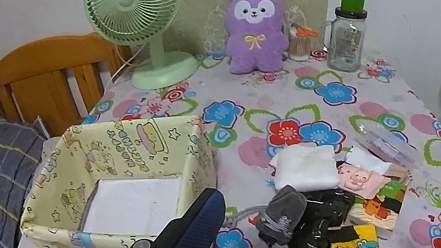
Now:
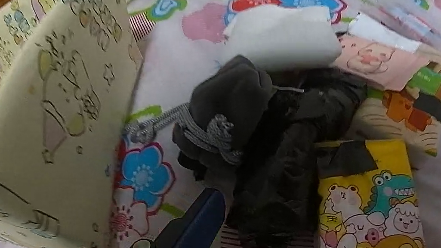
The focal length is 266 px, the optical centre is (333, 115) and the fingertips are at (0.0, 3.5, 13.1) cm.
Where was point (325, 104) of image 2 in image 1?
[332, 210]
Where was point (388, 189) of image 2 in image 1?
[364, 247]
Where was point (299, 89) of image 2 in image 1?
[320, 202]
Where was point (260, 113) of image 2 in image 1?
[301, 214]
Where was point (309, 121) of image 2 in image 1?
[326, 218]
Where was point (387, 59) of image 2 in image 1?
[366, 180]
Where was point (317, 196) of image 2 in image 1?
out of view
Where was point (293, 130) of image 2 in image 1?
[318, 222]
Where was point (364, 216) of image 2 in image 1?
out of view
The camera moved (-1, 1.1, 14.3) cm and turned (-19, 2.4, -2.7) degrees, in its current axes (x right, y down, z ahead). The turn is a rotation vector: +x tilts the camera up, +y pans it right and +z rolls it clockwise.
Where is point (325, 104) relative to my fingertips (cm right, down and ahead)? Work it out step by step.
Match in image 1: (332, 210)
Lens distortion: too large to triangulate
Depth ≈ 13.0 cm
Right of the camera = (x - centre x) · depth / focal length = (325 - 333) · 13.0 / 266 = -0.4 cm
Down from the camera = (y - centre y) · depth / focal length = (104 - 115) · 13.0 / 266 = -0.5 cm
From the fingertips = (right, down, depth) - fingertips = (-0.4, -0.5, 13.0) - (0.0, 3.5, 13.1) = (-0.4, -4.0, -0.1) cm
Between the fingers? no
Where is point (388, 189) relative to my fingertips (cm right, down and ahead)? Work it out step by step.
Match in image 1: (364, 247)
Lens distortion: too large to triangulate
Depth ≈ 12.0 cm
Right of the camera ≈ 2.6 cm
Down from the camera ≈ 3.5 cm
From the fingertips = (right, down, depth) - fingertips = (2.6, 3.5, 12.0) - (0.0, 3.5, 13.1) = (2.6, 0.0, -1.1) cm
Between the fingers? maybe
